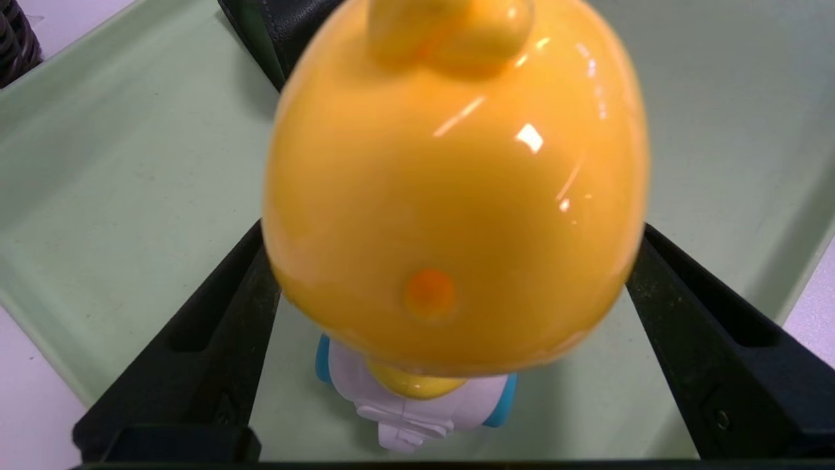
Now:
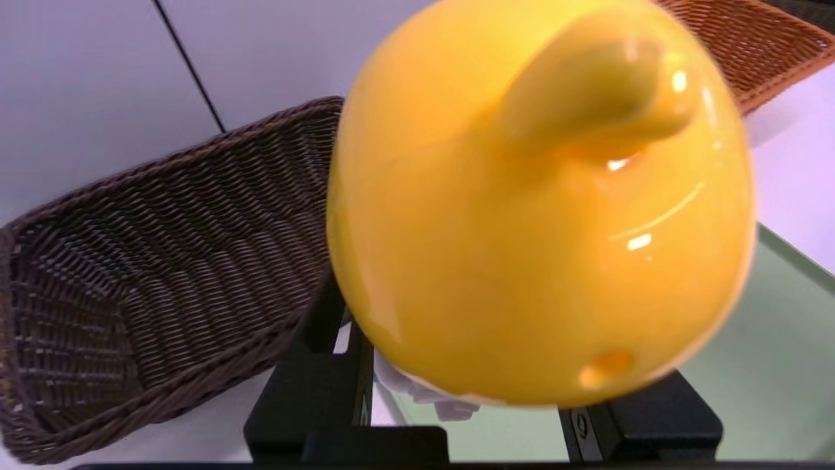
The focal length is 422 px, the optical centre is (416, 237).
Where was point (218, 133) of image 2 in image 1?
out of view
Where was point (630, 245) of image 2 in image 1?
moved
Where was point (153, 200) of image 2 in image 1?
out of view
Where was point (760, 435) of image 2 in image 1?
[735, 167]
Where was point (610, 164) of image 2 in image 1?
moved
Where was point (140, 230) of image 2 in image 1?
out of view
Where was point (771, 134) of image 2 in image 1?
out of view
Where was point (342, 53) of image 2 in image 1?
out of view
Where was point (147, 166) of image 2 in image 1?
out of view
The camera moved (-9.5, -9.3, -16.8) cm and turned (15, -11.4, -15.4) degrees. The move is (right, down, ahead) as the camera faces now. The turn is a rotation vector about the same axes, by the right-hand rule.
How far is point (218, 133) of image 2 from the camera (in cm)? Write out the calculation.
Same point in image 1: out of view, so can't triangulate
Depth by eye: about 35.8 cm
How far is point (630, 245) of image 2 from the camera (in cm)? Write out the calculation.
Same point in image 1: it moved, so can't triangulate
Depth by eye: about 6.3 cm
